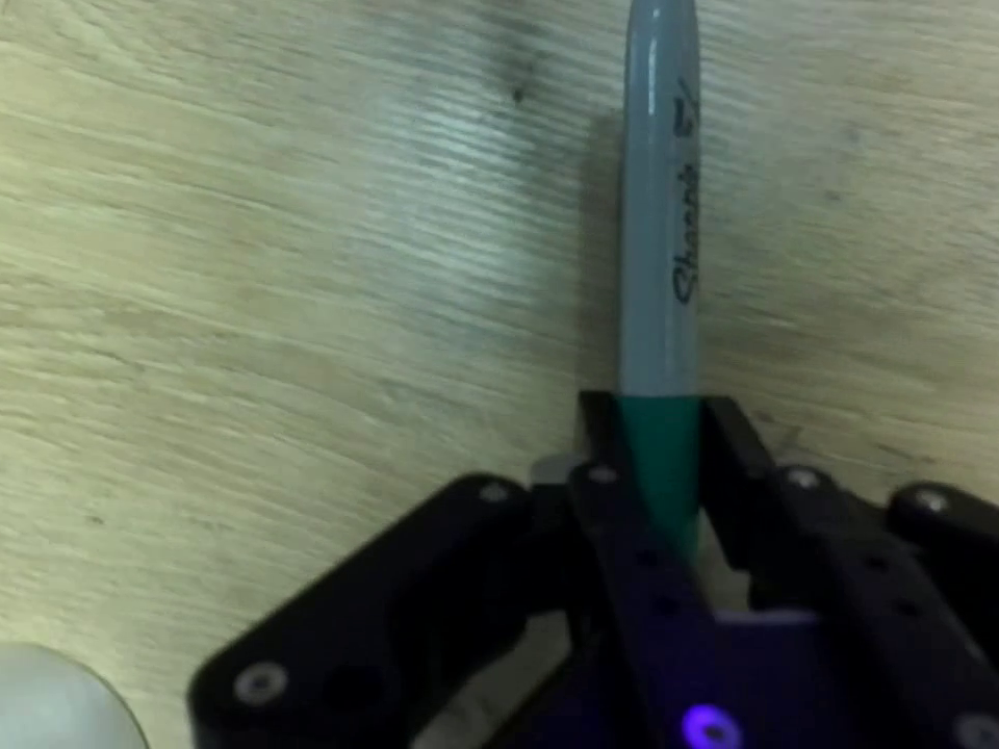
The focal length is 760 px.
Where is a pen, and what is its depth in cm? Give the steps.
Location: (662, 115)
Edge pixels: (622, 278), (699, 278)
Size in pixels = 699 - 622 = 77 px
True size ~ 1.6 cm
Depth = focal length * true size / size in pixels = 760 * 1.6 / 77 = 15.8 cm
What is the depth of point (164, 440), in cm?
20.3
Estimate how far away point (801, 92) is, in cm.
19.7
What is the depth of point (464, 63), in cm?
20.1
